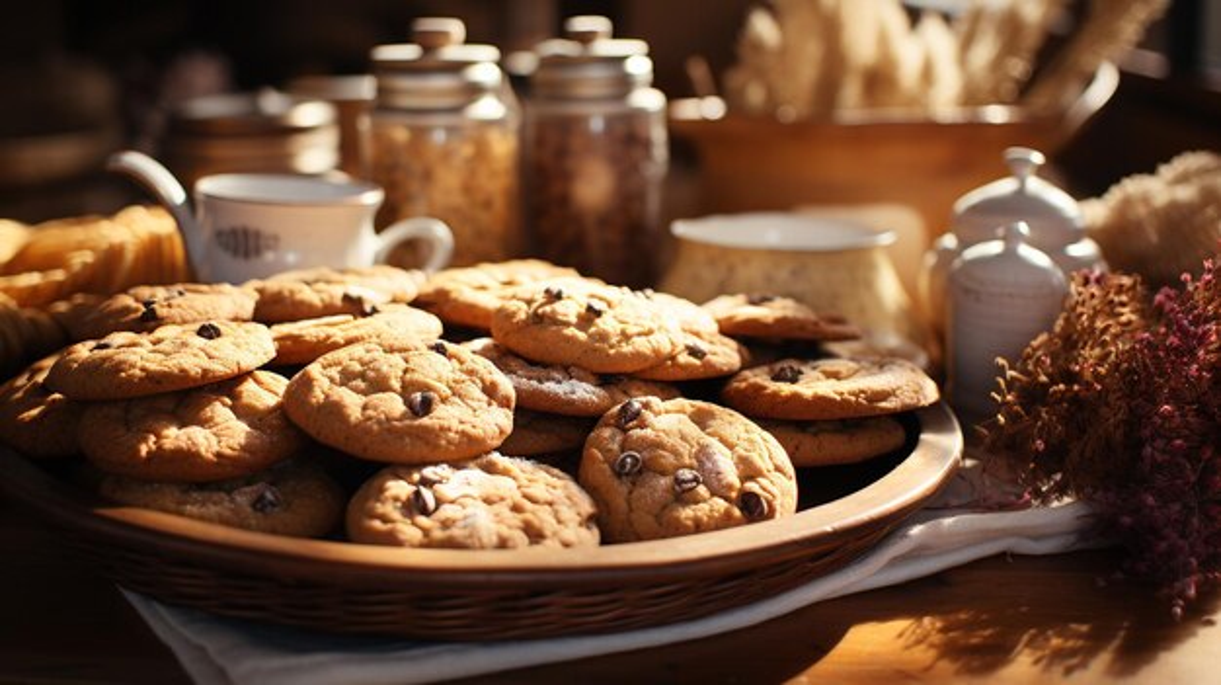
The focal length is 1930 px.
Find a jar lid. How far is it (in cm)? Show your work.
Pixel: (250, 116)
Edges: (170, 118), (334, 112)
Span in the image = √((334 − 170)² + (118 − 112)²) = 164 px
Real span ≈ 10.3 cm
Depth = focal length × real span ÷ span in the image = 1930 × 10.3 ÷ 164 = 121.2 cm
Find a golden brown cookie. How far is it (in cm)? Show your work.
Pixel: (472, 506)
Edges: (348, 506), (591, 506)
Span in the image = 591 − 348 = 243 px
Real span ≈ 9.7 cm
Depth = focal length × real span ÷ span in the image = 1930 × 9.7 ÷ 243 = 77.0 cm
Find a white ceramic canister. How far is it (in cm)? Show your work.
Pixel: (997, 313)
Edges: (960, 418), (1028, 227)
Span in the image = √((1028 − 960)² + (418 − 227)²) = 203 px
Real span ≈ 9.9 cm
Depth = focal length × real span ÷ span in the image = 1930 × 9.9 ÷ 203 = 94.1 cm
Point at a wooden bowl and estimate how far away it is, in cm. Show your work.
Pixel: (868, 155)
Edges: (701, 166), (1110, 96)
Span in the image = √((1110 − 701)² + (166 − 96)²) = 415 px
Real span ≈ 26.2 cm
Depth = focal length × real span ÷ span in the image = 1930 × 26.2 ÷ 415 = 121.8 cm
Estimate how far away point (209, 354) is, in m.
0.808
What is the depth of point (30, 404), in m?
0.840
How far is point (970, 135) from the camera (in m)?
1.198
